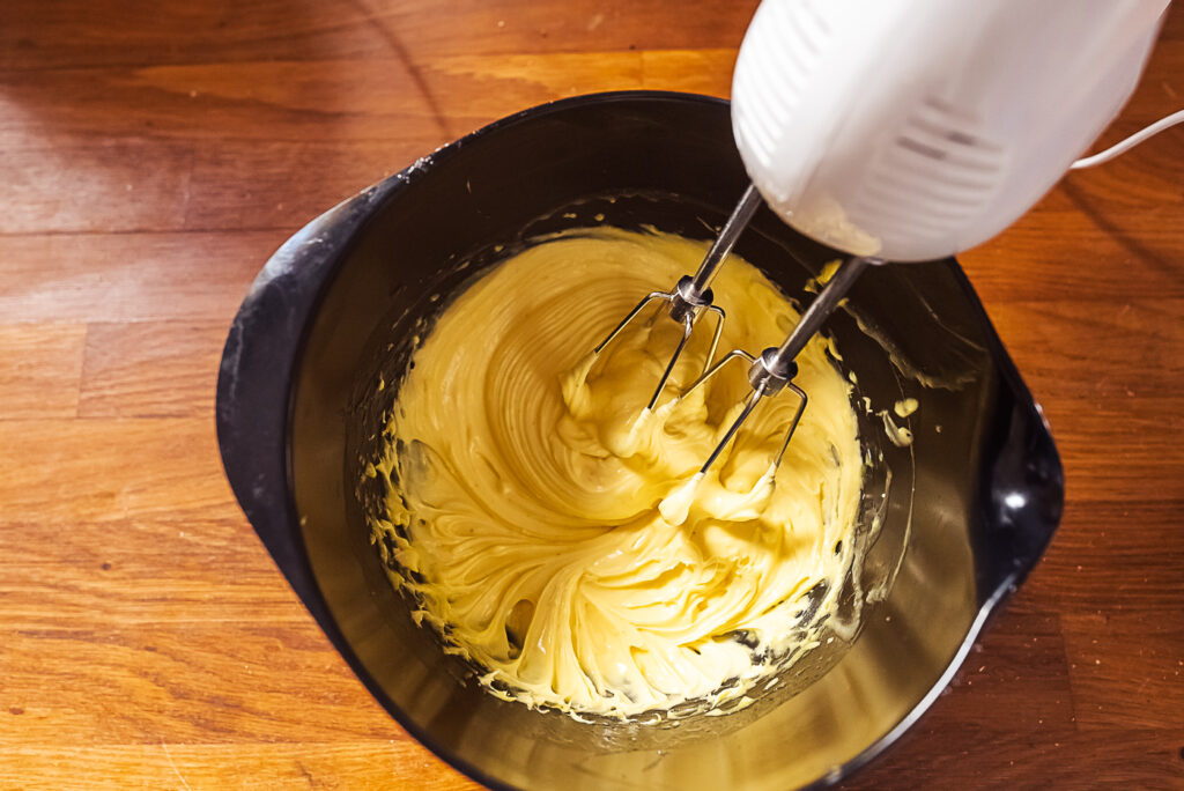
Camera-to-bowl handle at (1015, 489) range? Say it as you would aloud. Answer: Twenty-seven centimetres
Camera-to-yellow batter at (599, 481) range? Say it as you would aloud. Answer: Thirty-seven centimetres
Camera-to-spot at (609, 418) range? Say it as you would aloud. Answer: Thirty-seven centimetres
